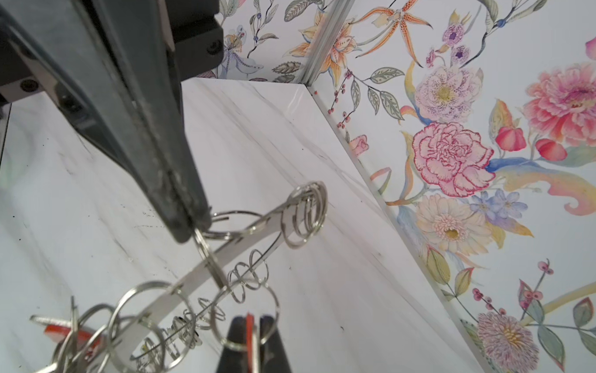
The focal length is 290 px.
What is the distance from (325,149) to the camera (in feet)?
2.45

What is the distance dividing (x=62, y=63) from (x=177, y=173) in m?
0.03

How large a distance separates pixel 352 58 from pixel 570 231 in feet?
1.79

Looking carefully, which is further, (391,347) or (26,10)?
(391,347)

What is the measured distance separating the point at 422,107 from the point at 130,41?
0.69m

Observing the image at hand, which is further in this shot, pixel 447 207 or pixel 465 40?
pixel 447 207

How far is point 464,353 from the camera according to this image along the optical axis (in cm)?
58.1

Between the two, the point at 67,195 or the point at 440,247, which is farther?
the point at 440,247

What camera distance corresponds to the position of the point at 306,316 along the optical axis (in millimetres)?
481

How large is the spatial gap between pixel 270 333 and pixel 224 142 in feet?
1.84

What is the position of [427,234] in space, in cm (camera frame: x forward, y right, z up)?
(69.1, 26.9, -9.2)

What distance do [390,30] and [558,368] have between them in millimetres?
651

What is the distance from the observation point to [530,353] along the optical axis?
575mm

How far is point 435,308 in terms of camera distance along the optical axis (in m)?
0.61

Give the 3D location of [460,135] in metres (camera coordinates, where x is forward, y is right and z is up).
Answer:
(0.618, 0.305, 0.096)

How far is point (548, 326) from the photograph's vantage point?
0.55 metres

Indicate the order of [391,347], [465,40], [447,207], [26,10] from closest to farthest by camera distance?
[26,10] → [391,347] → [465,40] → [447,207]

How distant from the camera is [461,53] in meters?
0.60

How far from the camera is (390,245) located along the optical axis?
65.2 centimetres

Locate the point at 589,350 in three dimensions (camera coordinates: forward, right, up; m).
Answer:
(0.522, 0.415, -0.220)

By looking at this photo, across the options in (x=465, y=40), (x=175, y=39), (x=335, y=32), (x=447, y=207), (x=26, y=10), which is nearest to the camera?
(x=26, y=10)

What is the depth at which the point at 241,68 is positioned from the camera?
80.8cm

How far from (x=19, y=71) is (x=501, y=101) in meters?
0.66
